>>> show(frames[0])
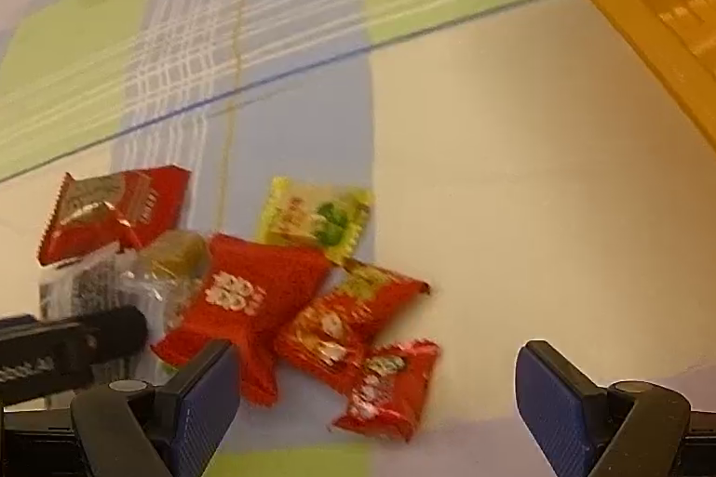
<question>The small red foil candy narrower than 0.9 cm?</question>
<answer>no</answer>
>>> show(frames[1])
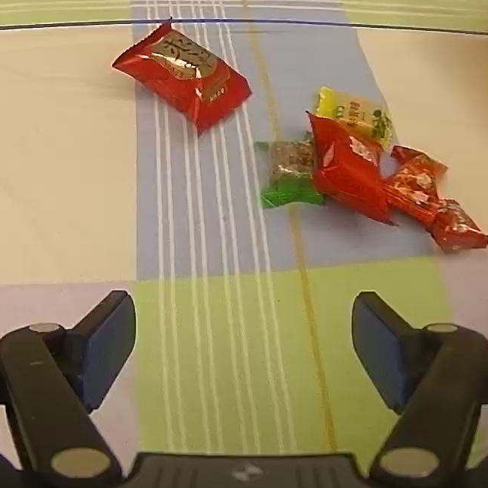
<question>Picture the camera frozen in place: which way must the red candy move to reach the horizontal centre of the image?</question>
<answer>right</answer>
